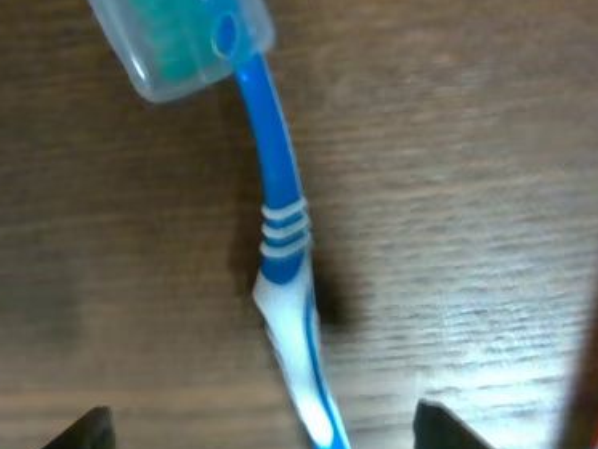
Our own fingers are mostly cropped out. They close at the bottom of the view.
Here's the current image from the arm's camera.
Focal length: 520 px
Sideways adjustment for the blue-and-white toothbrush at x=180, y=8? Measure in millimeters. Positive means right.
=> -12
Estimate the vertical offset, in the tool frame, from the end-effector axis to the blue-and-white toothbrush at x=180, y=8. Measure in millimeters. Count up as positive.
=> 71
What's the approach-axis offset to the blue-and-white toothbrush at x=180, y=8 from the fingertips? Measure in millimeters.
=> 26
